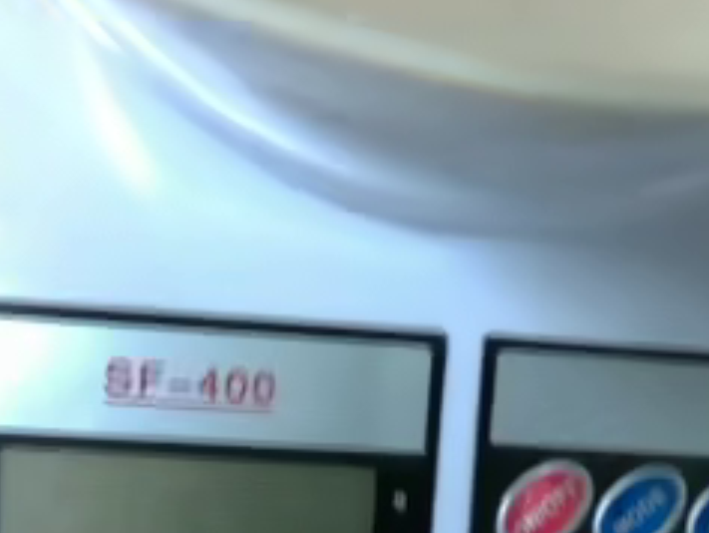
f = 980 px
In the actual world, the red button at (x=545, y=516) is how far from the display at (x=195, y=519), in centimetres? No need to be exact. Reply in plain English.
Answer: The red button at (x=545, y=516) and the display at (x=195, y=519) sit about 5 centimeters from each other.
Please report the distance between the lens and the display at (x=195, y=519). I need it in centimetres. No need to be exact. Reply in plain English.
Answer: The display at (x=195, y=519) sits 14 centimeters from the camera.
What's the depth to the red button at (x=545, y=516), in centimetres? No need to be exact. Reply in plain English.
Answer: The z-distance from the camera to the red button at (x=545, y=516) is 14 centimeters.
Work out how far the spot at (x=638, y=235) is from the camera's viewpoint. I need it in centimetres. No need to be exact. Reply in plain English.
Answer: The spot at (x=638, y=235) is at a depth of 14 centimeters.
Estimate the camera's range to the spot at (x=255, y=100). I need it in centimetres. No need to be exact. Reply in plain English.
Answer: The spot at (x=255, y=100) lies at roughly 13 centimeters from the camera.
